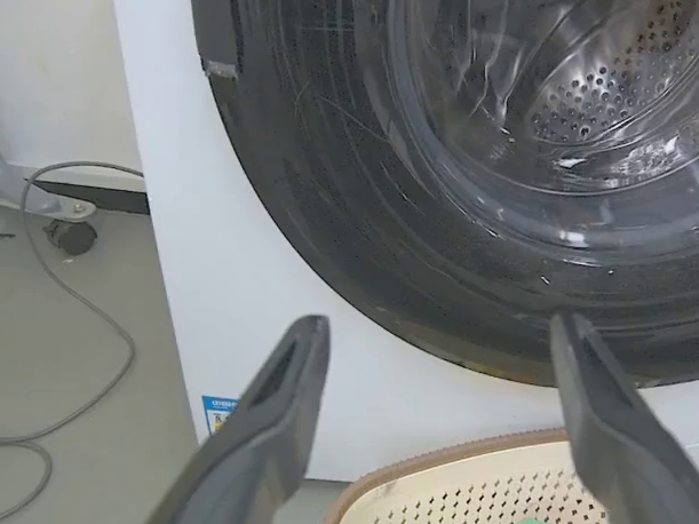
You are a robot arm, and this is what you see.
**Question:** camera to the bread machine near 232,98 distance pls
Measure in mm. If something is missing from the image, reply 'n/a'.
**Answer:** n/a

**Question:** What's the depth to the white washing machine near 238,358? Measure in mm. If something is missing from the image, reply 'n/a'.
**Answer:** 503 millimeters

